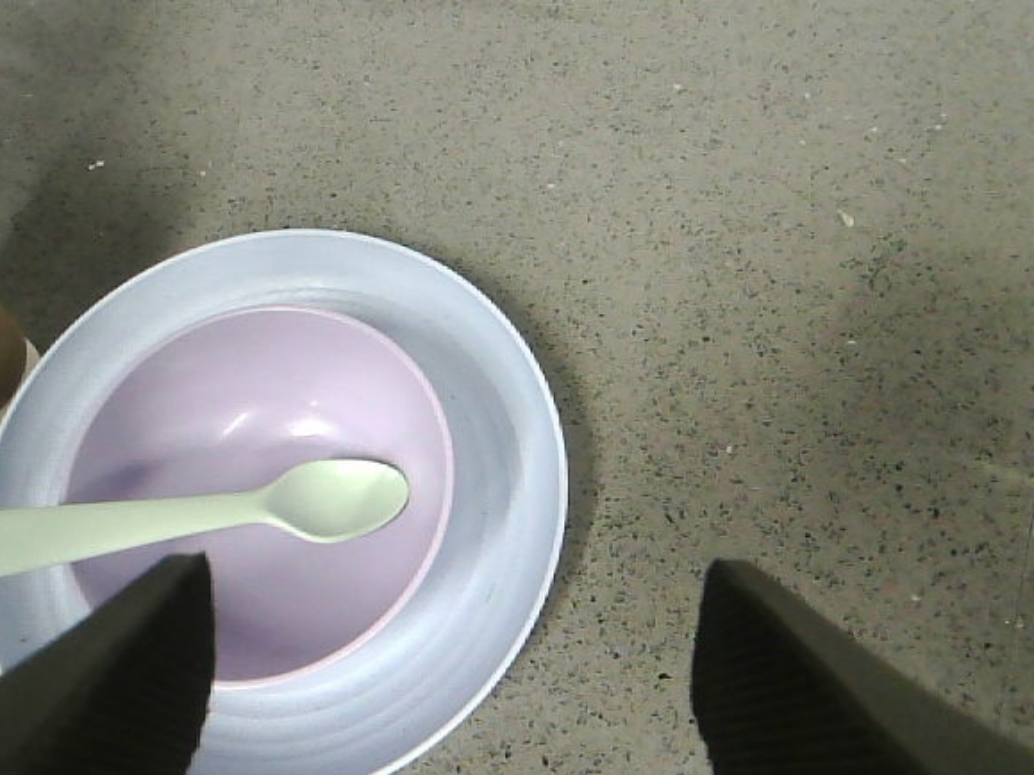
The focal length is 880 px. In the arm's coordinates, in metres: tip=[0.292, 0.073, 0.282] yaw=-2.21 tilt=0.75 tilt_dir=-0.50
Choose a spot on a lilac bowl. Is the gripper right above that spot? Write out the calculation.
Lilac bowl: at (261, 391)
Where the gripper would land: (523, 696)
Error right in the image ≈ -0.102 m
Error up in the image ≈ 0.112 m
Image right, in the arm's axes = (cos(yaw), sin(yaw)) = (cos(-2.21), sin(-2.21)) = (-0.597, -0.803)
Image up, in the arm's axes = (-sin(yaw), cos(yaw)) = (0.803, -0.597)
Move = error right * image right + error up * image up = -0.102 * (-0.597, -0.803) + 0.112 * (0.803, -0.597) = (0.151, 0.015) m
New position = tip + move = (0.292, 0.073) + (0.151, 0.015) = (0.443, 0.088) m
Distance to move = sqrt(0.151^2 + 0.015^2) = 0.152 m
Lined up (within 0.02 m)? 0.152 >= 0.02, so no
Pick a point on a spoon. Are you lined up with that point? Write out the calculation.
Spoon: at (338, 499)
Where the gripper would land: (523, 696)
Error right in the image ≈ -0.069 m
Error up in the image ≈ 0.069 m
Image right, in the arm's axes = (cos(yaw), sin(yaw)) = (cos(-2.21), sin(-2.21)) = (-0.597, -0.803)
Image up, in the arm's axes = (-sin(yaw), cos(yaw)) = (0.803, -0.597)
Move = error right * image right + error up * image up = -0.069 * (-0.597, -0.803) + 0.069 * (0.803, -0.597) = (0.097, 0.014) m
New position = tip + move = (0.292, 0.073) + (0.097, 0.014) = (0.389, 0.087) m
Distance to move = sqrt(0.097^2 + 0.014^2) = 0.098 m
Lined up (within 0.02 m)? 0.098 >= 0.02, so no
